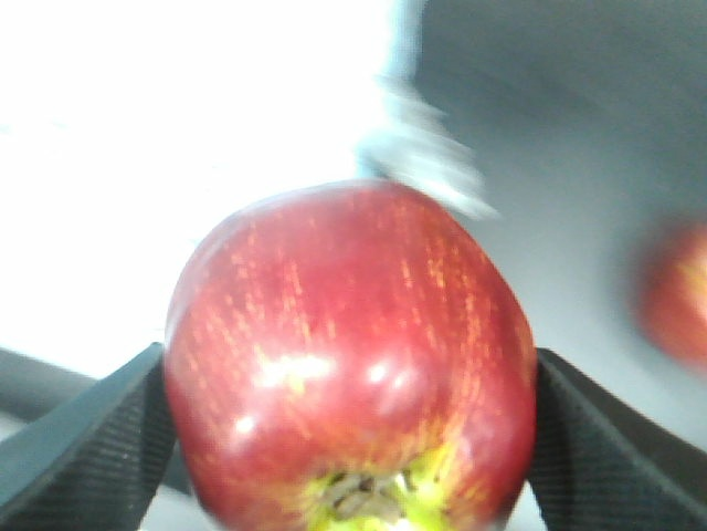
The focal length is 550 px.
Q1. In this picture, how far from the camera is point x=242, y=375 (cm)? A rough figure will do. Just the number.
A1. 9

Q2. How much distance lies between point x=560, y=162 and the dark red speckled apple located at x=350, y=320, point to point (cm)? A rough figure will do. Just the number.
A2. 30

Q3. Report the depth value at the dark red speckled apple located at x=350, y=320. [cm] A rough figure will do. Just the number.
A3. 9

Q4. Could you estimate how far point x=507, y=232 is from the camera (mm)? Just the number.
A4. 348

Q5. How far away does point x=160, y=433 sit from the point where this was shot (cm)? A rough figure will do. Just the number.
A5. 11

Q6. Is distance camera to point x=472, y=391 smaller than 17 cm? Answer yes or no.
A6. Yes

